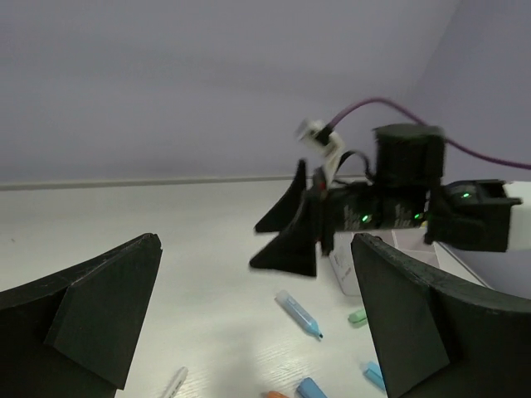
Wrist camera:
Operator: Left or right of the claw is the white pen at pixel (179, 377)?
Robot: left
Operator: how much left or right till im lined up with the blue marker at pixel (286, 302)
Robot: 38 millimetres right
Operator: Report the depth value at the white pen at pixel (179, 377).
Robot: 419 millimetres
